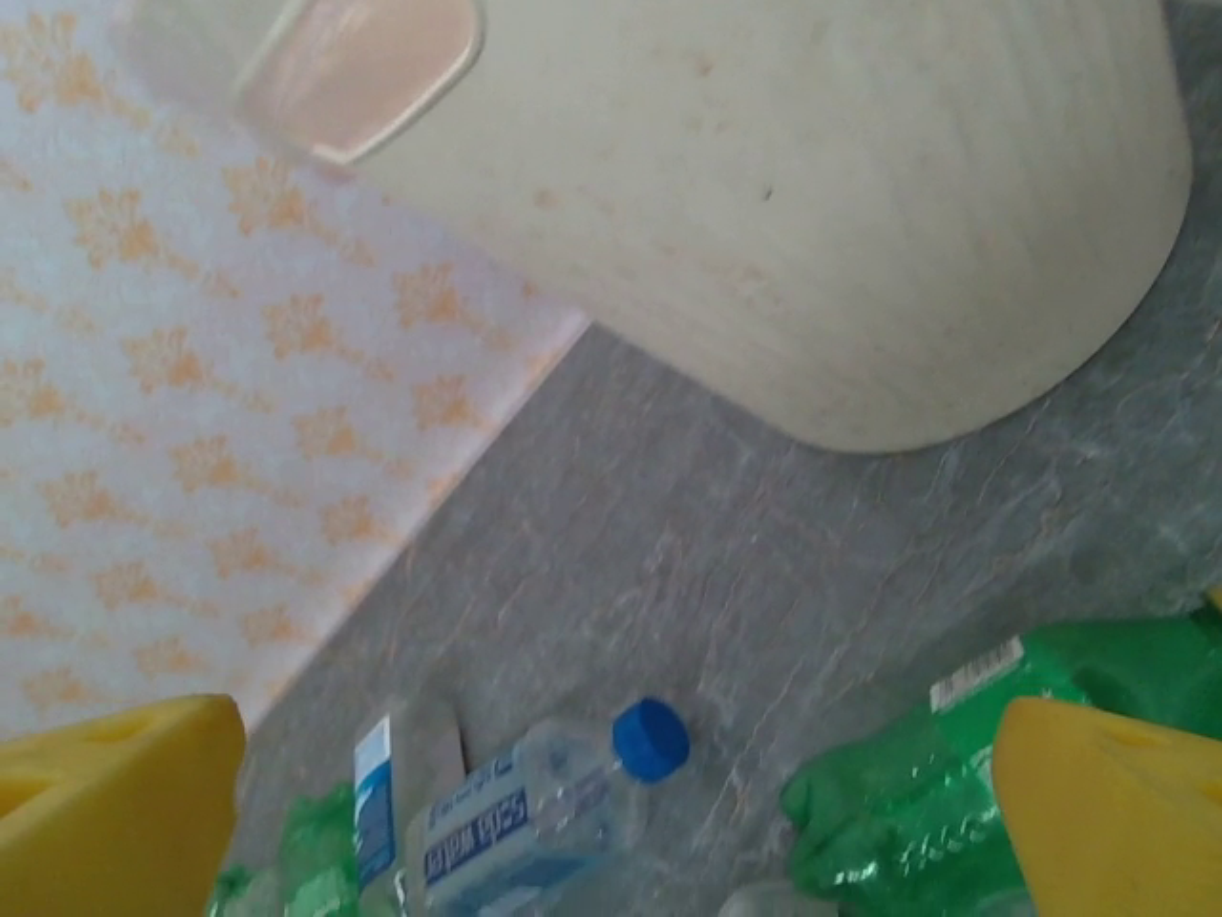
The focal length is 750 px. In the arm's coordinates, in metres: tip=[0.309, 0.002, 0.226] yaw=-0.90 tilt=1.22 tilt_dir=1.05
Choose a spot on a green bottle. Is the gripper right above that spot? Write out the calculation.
Green bottle: at (892, 812)
Where the gripper would land: (1148, 863)
Error right in the picture ≈ -0.044 m
Error up in the picture ≈ 0.012 m
Picture right, in the arm's axes = (cos(yaw), sin(yaw)) = (cos(-0.90), sin(-0.90)) = (0.622, -0.783)
Picture up, in the arm's axes = (-sin(yaw), cos(yaw)) = (0.783, 0.622)
Move = error right × picture right + error up × picture up = -0.044 × (0.622, -0.783) + 0.012 × (0.783, 0.622) = (-0.018, 0.042) m
Goal = tip + move = (0.309, 0.002) + (-0.018, 0.042) = (0.291, 0.044) m
Distance to move = √((-0.018)² + 0.042²) = 0.046 m
Lined up (within 0.02 m)? 0.046 ≥ 0.02, so no
